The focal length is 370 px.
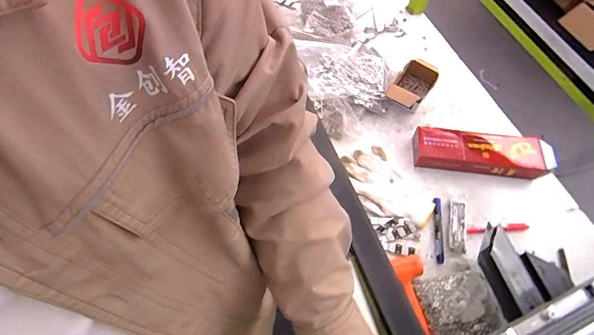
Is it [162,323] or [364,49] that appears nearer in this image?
[162,323]

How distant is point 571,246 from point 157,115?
903 millimetres

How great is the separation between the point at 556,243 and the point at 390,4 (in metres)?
0.824

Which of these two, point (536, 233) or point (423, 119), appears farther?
point (423, 119)

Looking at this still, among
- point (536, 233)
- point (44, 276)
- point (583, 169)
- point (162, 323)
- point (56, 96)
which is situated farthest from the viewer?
point (583, 169)

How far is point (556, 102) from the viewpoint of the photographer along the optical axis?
68.64 inches

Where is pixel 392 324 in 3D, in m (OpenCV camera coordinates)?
(0.124, 0.204, 0.485)

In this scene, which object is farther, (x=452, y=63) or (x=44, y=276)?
(x=452, y=63)

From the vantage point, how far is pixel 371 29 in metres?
1.138

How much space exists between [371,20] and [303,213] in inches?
38.72

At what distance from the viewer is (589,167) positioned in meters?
1.634

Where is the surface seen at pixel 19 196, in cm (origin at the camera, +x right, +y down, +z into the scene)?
(-13.6, 1.4, 18.3)

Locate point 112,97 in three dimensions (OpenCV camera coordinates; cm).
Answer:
(-9.7, -3.7, 19.6)

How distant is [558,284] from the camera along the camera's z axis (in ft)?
2.092

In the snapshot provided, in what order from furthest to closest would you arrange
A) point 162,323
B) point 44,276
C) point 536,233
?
point 536,233 > point 162,323 > point 44,276

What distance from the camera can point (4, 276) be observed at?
0.196 m

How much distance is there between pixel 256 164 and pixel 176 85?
0.416 ft

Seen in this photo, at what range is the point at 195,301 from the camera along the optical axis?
34.0cm

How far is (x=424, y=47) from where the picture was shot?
3.602 ft

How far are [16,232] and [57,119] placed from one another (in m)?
0.065

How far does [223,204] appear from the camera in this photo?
254 millimetres

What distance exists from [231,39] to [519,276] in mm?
640

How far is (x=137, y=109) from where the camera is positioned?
20.9 centimetres
